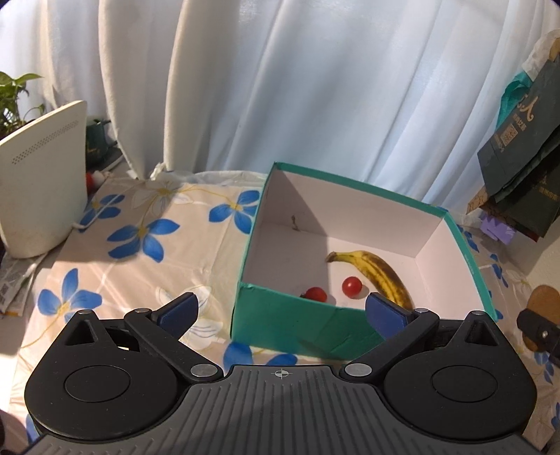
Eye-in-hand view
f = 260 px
- 2.9 cm: is the point at (444,391) farther than that from the camera? Return a boolean.
= True
- Estimate how far from the lens the point at (190,265) is. Answer in cm. Leave out the unit.
= 32.4
- Check whether the distance from the camera to the point at (127,252) is below 40 cm. Return a boolean.
= True
- depth from camera for the point at (127,30)
Answer in cm. Leave out the unit.
= 28.2
- distance from camera to the point at (341,201) (cm)? Leave out the unit.
= 37.4
- how far the point at (190,265) from the point at (378,128)
Answer in cm. Leave out the unit.
= 45.6
- Is the point at (378,128) less than 70 cm away from where the picture was taken? Return a boolean.
= True
